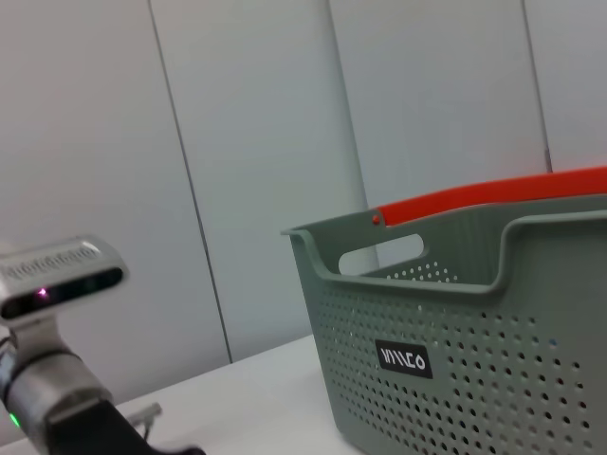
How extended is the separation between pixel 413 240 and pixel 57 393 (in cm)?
60.4

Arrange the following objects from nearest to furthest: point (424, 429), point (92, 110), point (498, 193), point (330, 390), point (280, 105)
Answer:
point (424, 429)
point (330, 390)
point (498, 193)
point (92, 110)
point (280, 105)

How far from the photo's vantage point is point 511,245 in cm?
29.0

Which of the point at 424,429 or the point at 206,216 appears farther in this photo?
the point at 206,216

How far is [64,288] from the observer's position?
0.431 metres

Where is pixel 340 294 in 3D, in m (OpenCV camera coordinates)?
(0.024, 0.049, 0.447)

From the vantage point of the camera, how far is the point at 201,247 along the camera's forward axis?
860 mm

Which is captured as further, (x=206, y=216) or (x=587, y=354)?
(x=206, y=216)

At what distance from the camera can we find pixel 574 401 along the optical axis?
0.944 ft

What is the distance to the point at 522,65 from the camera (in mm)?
590

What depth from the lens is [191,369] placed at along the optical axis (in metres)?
0.856

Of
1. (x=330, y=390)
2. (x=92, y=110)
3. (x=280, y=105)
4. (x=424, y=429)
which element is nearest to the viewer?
(x=424, y=429)

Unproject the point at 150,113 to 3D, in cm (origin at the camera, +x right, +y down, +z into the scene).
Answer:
(-22.7, -16.8, 82.4)

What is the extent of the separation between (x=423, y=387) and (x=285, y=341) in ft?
1.803

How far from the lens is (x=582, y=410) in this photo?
0.933ft

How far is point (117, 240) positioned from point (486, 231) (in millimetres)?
498

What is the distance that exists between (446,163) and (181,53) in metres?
0.413

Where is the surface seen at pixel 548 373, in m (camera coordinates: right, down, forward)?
(0.123, 0.073, 0.297)

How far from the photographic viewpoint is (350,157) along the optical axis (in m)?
0.948

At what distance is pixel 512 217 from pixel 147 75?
53.6cm

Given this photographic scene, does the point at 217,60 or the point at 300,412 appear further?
the point at 217,60

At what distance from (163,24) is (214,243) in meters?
0.324

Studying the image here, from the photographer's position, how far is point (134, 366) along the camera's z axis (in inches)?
32.35
